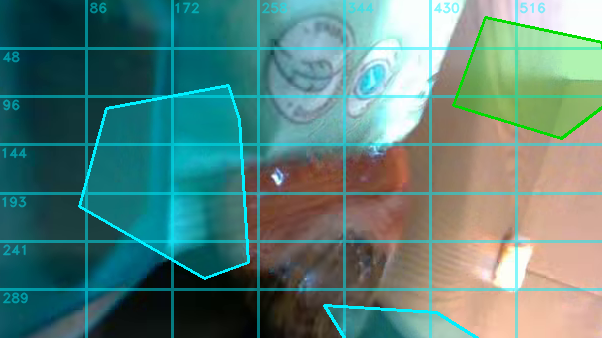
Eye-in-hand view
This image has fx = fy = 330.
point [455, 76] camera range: 175 millimetres
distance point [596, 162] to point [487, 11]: 597 millimetres
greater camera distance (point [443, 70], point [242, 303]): point [443, 70]
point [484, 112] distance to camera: 240 millimetres
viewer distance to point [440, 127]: 175 millimetres
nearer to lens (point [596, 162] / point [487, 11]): point [487, 11]
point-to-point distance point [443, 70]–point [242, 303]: 145 millimetres
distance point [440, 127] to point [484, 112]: 92 millimetres
